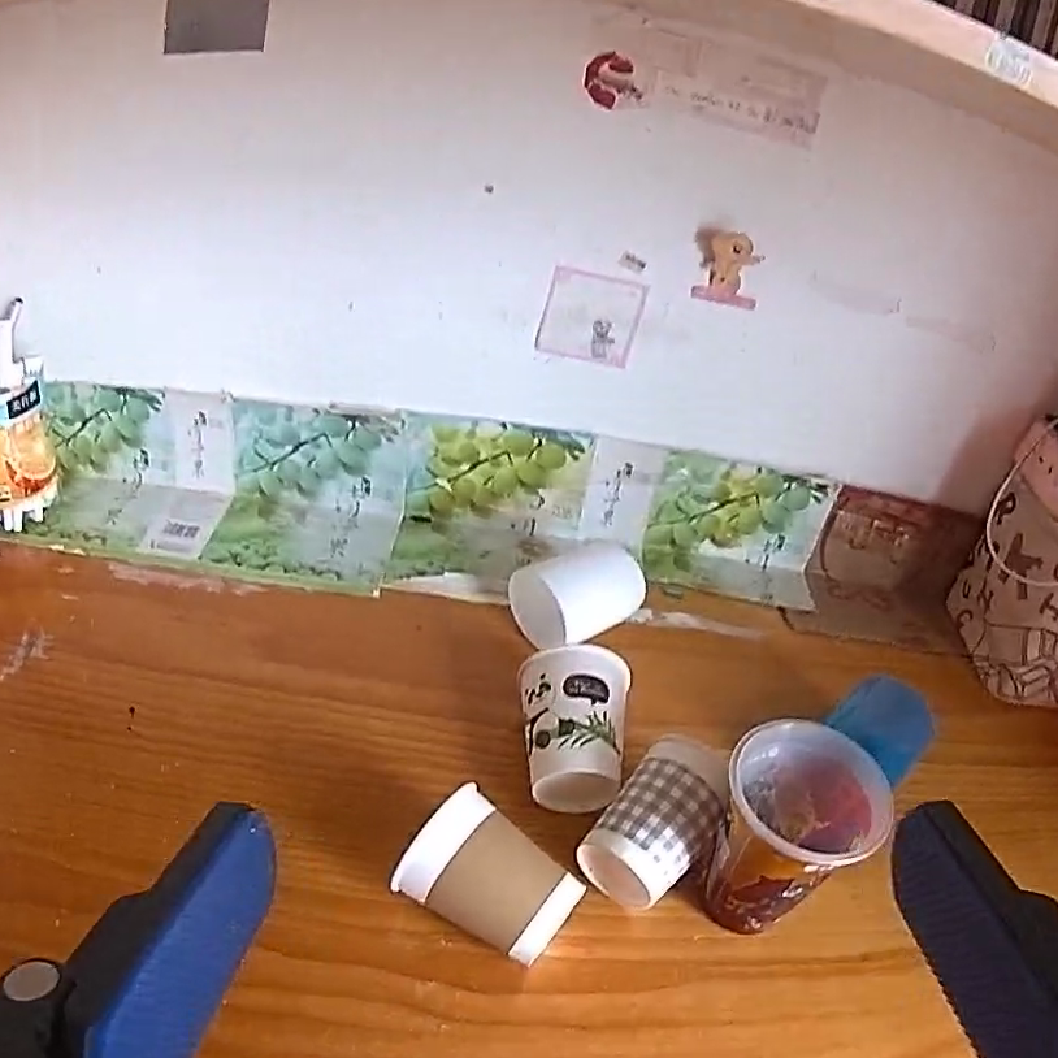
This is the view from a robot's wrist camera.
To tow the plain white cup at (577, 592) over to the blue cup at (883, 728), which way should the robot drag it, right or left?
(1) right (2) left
(1)
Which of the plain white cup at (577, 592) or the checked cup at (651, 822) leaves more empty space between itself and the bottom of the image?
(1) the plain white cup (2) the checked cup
(1)
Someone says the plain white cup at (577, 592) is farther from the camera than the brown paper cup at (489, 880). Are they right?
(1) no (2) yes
(2)
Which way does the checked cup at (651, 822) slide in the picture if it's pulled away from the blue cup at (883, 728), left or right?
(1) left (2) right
(1)
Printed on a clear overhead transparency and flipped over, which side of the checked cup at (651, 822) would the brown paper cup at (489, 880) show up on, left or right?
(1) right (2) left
(1)
